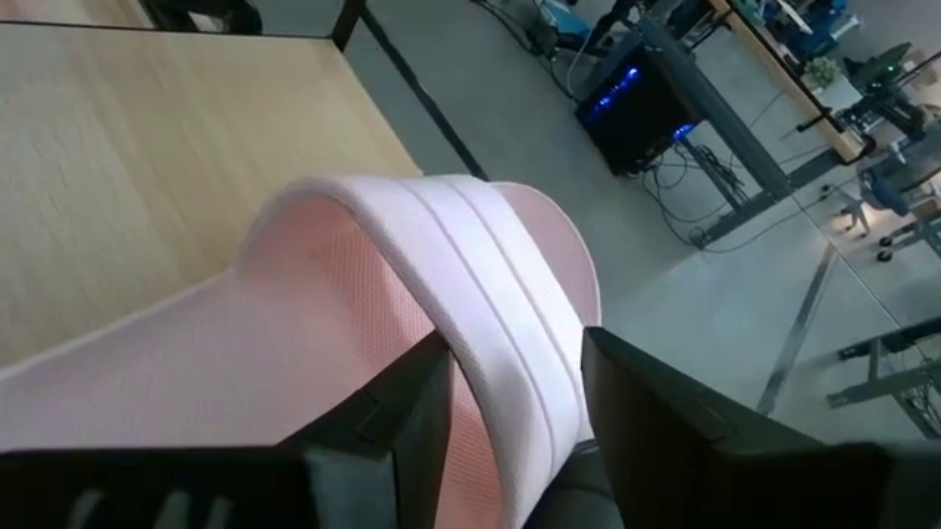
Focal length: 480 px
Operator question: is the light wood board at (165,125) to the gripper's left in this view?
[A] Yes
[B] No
A
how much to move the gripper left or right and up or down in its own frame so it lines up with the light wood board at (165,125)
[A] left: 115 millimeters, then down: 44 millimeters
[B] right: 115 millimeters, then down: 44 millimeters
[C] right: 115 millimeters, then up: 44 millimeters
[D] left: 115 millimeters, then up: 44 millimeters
D
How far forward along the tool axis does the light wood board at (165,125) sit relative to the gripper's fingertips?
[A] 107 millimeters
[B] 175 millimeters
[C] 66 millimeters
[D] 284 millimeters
C
